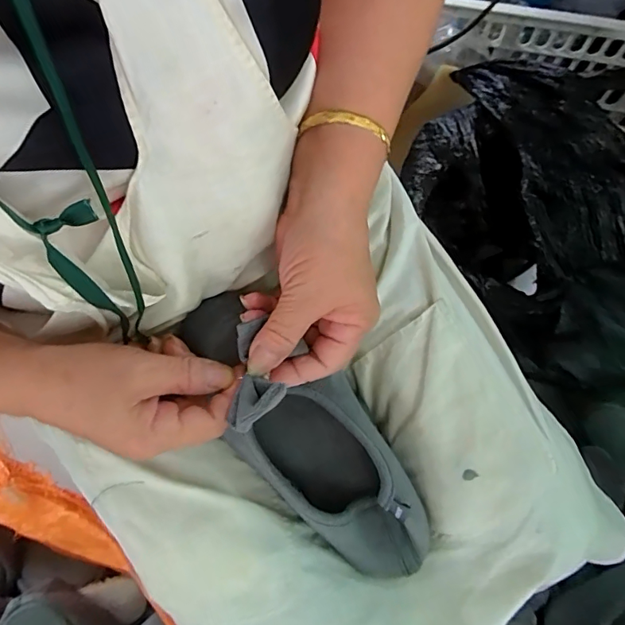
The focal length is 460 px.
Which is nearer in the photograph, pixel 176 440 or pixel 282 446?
pixel 176 440

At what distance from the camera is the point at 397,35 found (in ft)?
0.919

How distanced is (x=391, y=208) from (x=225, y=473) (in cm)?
24.1

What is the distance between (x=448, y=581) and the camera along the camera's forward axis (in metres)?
0.343

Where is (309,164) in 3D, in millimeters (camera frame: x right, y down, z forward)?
(-2, -91, 285)

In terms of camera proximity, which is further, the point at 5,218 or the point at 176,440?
the point at 176,440

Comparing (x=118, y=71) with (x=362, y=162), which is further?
(x=362, y=162)

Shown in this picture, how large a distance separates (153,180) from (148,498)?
22.3 centimetres

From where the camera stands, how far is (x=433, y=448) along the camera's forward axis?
0.333 m

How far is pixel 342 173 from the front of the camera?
269 millimetres

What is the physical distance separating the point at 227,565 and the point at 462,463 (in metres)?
0.173

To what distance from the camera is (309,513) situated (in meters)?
0.307

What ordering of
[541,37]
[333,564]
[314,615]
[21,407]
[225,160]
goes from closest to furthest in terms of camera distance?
[225,160]
[21,407]
[314,615]
[333,564]
[541,37]

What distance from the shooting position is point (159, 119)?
7.53 inches

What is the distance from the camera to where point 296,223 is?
10.99 inches

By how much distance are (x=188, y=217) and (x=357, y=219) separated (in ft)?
0.316

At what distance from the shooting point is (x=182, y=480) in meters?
0.324

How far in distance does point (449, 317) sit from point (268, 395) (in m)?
0.161

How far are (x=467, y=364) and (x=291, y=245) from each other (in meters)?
0.164

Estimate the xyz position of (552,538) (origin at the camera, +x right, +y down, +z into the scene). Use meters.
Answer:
(0.160, 0.151, 0.310)

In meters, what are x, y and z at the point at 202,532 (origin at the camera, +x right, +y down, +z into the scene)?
(-0.073, 0.146, 0.308)

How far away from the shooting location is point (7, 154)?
0.180 metres

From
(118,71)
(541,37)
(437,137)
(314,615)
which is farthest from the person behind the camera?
(541,37)
